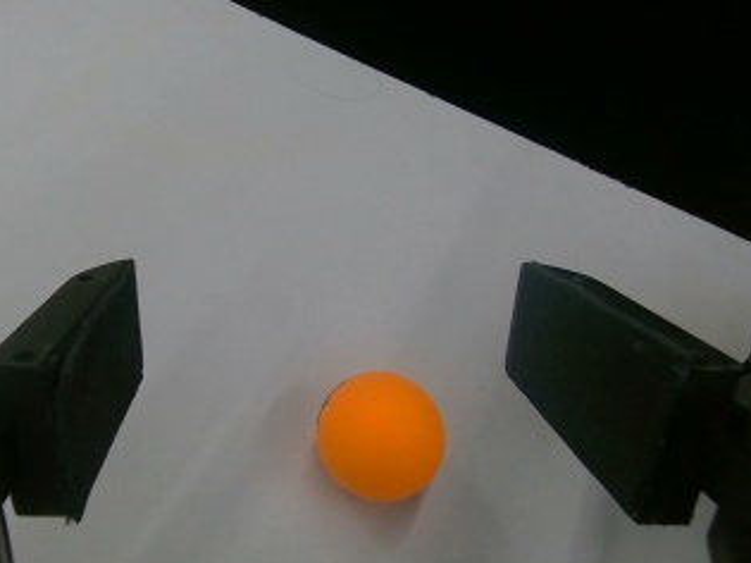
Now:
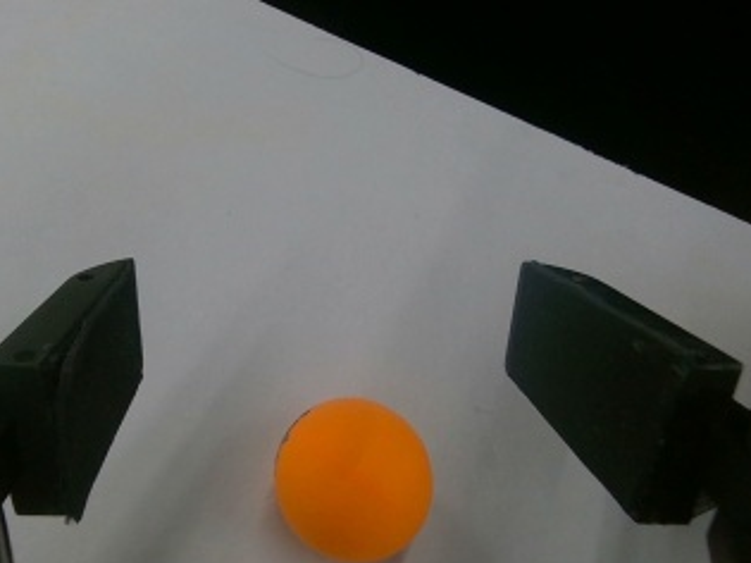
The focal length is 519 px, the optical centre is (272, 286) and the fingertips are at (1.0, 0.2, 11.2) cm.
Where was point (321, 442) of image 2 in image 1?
[356, 403]
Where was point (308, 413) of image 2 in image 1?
[344, 384]
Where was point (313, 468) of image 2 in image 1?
[349, 423]
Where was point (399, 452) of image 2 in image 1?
[418, 412]
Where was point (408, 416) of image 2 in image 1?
[426, 387]
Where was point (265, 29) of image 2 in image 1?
[294, 56]
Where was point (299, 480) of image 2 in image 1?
[338, 433]
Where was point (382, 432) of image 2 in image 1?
[404, 397]
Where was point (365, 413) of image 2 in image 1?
[391, 384]
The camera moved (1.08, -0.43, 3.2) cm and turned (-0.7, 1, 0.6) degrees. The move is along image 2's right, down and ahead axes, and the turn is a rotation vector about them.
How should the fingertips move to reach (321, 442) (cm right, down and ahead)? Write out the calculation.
In image 1: (356, 403)
Lens distortion: small
Without the rotation = (356, 403) rotated by (0.7, -1, -0.6) degrees = (348, 395)
Shift in y = 395 - 442 = -47 px
Pixels from centre = 395 - 286 = 109 px
Depth = (focal length · move down - pixels from centre · move ahead) / shift = (519 · (-0.43) - 109 · 3.2) / (-47) = (-223.17 - 348.8) / (-47) = -571.97 / (-47) = 12.2 cm
Right of the camera = (x - centre x) · depth / focal length = (321 - 272) · 12.2 / 519 = 1.2 cm
Down from the camera = (y - centre y) · depth / focal length = (442 - 286) · 12.2 / 519 = 3.7 cm
Offset = (right, down, depth) - fingertips = (1.2, 3.7, 12.2) - (1.0, 0.2, 11.2) = (0.2, 3.5, 1.0) cm
Between the fingers? no
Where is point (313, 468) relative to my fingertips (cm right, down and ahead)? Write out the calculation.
In image 1: (349, 423)
Lens distortion: small
Without the rotation = (349, 423) rotated by (0.7, -1, -0.6) degrees = (341, 415)
Shift in y = 415 - 468 = -53 px
Pixels from centre = 415 - 286 = 129 px
Depth = (focal length · move down - pixels from centre · move ahead) / shift = (519 · (-0.43) - 129 · 3.2) / (-53) = (-223.17 - 412.8) / (-53) = -635.97 / (-53) = 12.0 cm
Right of the camera = (x - centre x) · depth / focal length = (313 - 272) · 12.0 / 519 = 0.9 cm
Down from the camera = (y - centre y) · depth / focal length = (468 - 286) · 12.0 / 519 = 4.2 cm
Offset = (right, down, depth) - fingertips = (0.9, 4.2, 12.0) - (1.0, 0.2, 11.2) = (-0.1, 4.0, 0.8) cm
Between the fingers? no
